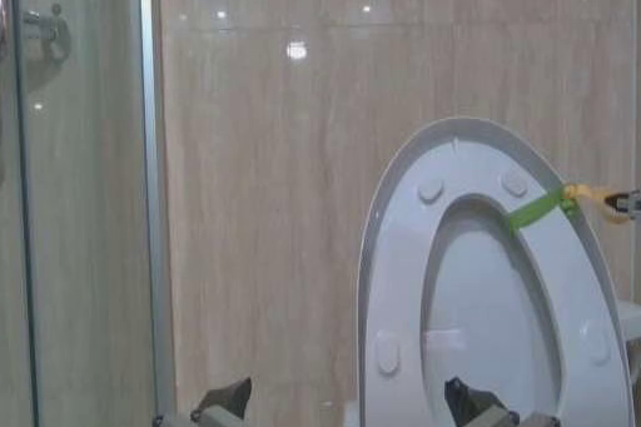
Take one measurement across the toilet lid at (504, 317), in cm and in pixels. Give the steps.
Real span: about 37.6 cm
Endpoints: (358, 317), (616, 317)
Span in the image = 616 - 358 = 258 px
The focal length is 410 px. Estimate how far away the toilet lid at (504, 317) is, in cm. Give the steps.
Depth = focal length * real span / span in the image = 410 * 37.6 / 258 = 59.8 cm
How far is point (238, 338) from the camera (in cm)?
94.5
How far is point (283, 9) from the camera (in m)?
0.943
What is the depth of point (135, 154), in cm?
88.3
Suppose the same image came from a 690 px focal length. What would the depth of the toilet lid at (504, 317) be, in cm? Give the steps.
Depth = focal length * real span / span in the image = 690 * 37.6 / 258 = 100.6 cm
